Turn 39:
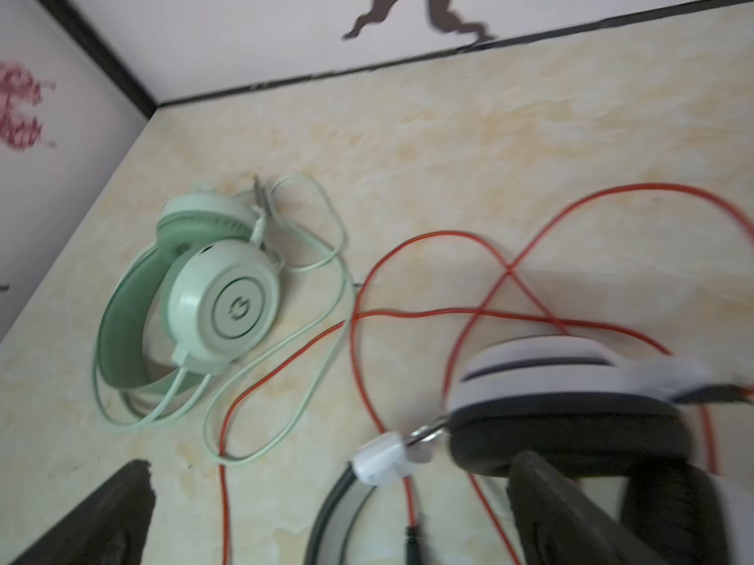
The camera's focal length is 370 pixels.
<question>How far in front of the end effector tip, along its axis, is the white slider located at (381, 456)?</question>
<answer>79 mm.</answer>
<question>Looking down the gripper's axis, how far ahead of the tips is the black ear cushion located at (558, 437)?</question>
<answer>40 mm.</answer>
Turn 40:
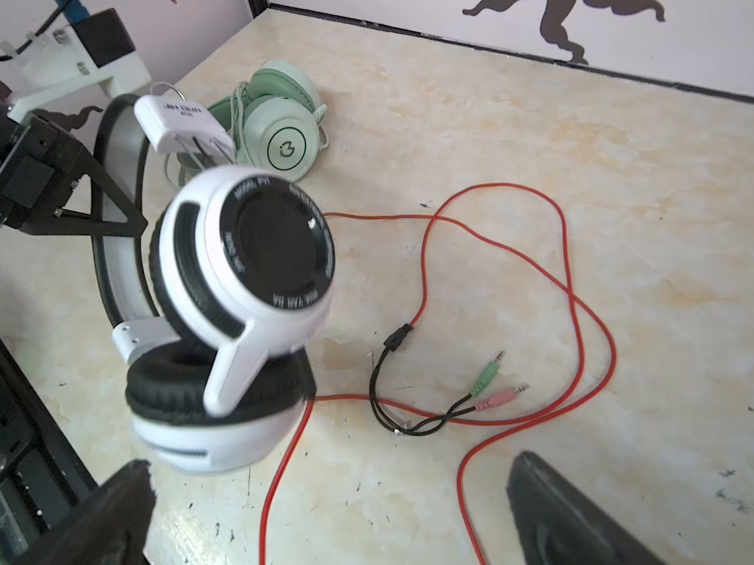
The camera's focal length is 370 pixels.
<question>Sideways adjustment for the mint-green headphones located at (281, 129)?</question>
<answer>Left by 51 mm.</answer>
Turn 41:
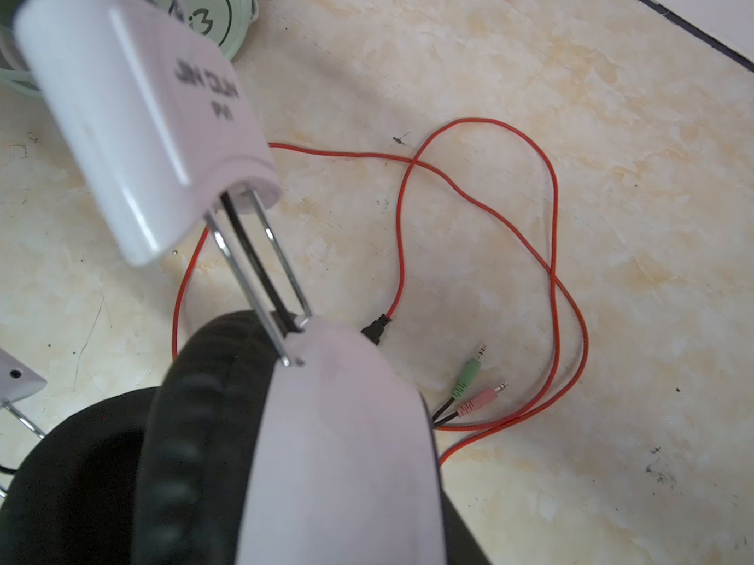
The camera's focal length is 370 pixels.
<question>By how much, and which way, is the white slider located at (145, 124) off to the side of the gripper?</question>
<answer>Left by 26 mm.</answer>
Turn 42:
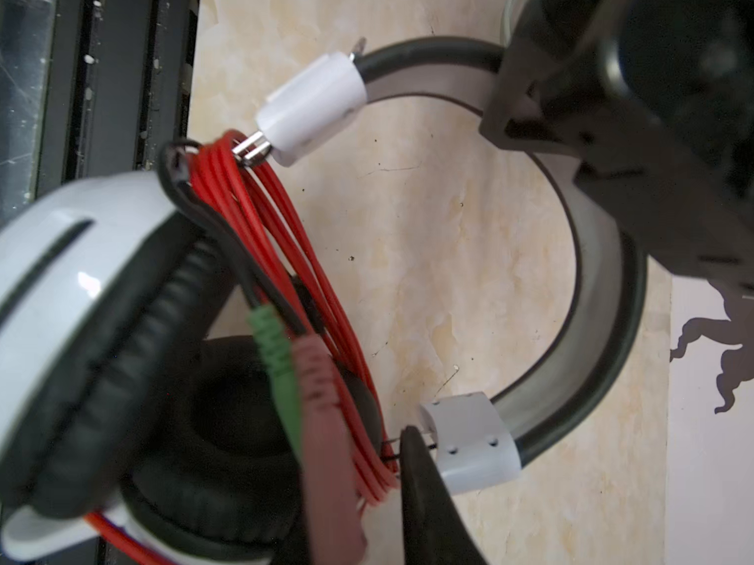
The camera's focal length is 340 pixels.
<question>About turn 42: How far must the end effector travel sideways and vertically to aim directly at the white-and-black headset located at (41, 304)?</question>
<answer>Left by 73 mm; up by 45 mm.</answer>
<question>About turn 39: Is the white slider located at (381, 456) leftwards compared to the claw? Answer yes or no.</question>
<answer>No.</answer>
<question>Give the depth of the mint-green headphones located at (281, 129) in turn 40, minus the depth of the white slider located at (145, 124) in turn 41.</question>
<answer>375 mm.</answer>
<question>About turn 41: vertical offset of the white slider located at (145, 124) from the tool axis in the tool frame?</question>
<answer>Up by 80 mm.</answer>
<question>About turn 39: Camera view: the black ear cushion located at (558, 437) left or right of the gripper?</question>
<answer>Right.</answer>
